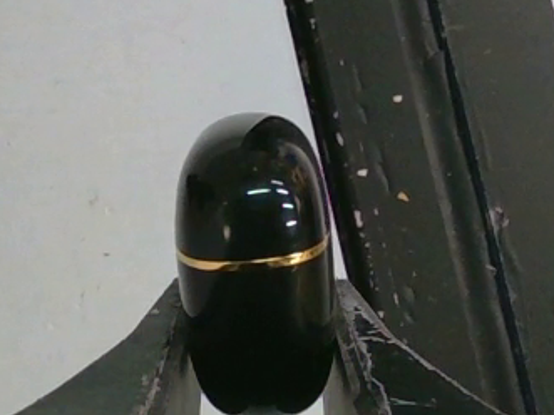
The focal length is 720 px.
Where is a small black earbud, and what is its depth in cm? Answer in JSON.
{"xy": [253, 225], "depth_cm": 9.7}
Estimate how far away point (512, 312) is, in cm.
32.3
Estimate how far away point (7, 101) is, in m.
0.305
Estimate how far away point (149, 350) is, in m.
0.105
